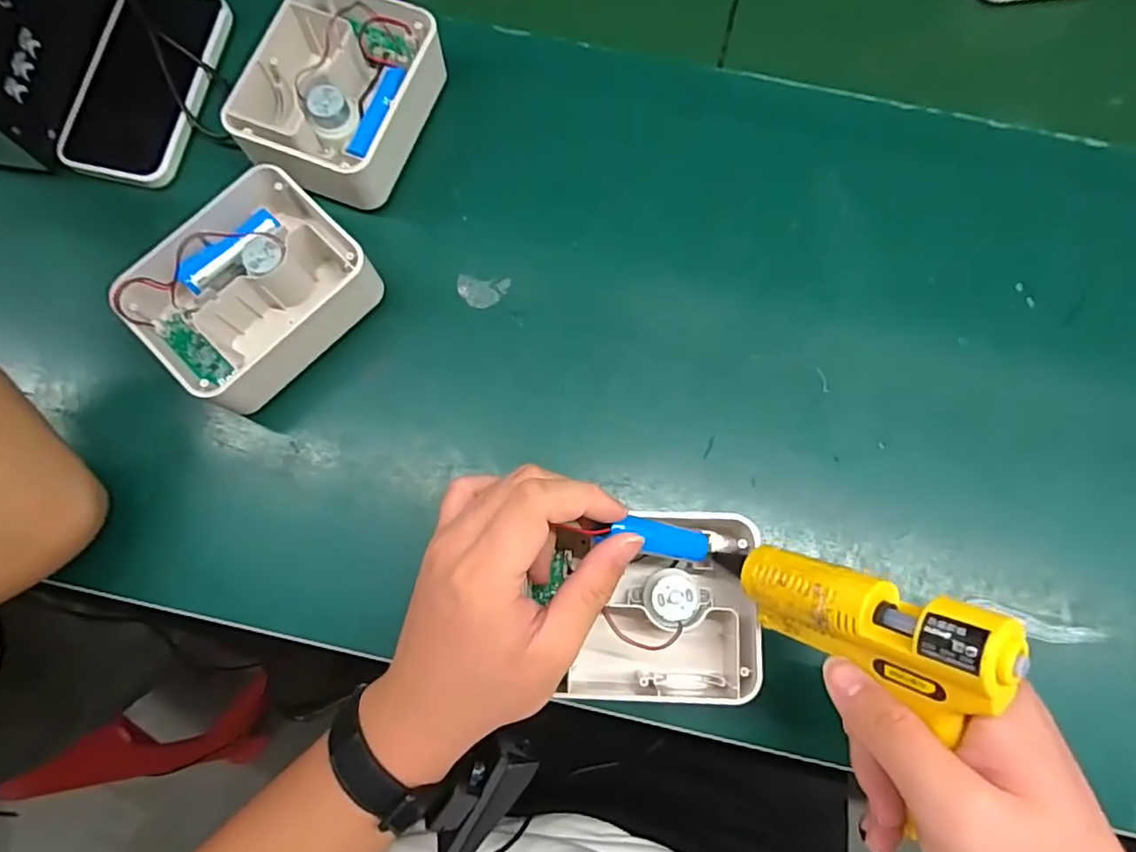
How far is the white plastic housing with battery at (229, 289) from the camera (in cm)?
36.7
